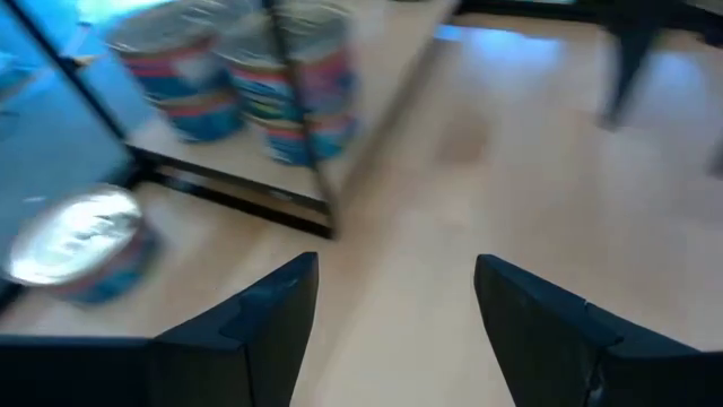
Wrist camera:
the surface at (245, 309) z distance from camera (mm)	69
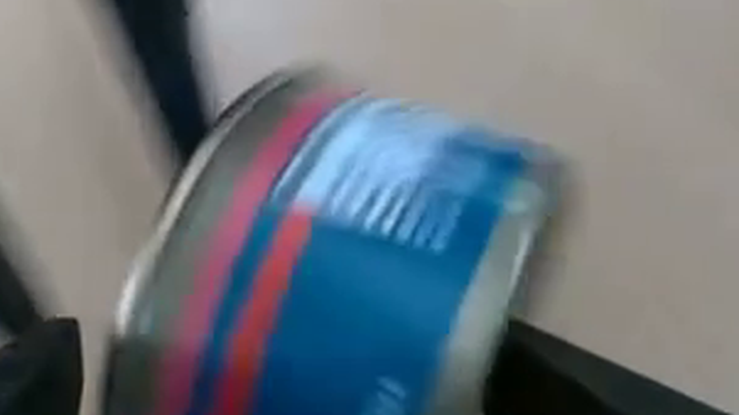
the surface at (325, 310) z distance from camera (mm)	100
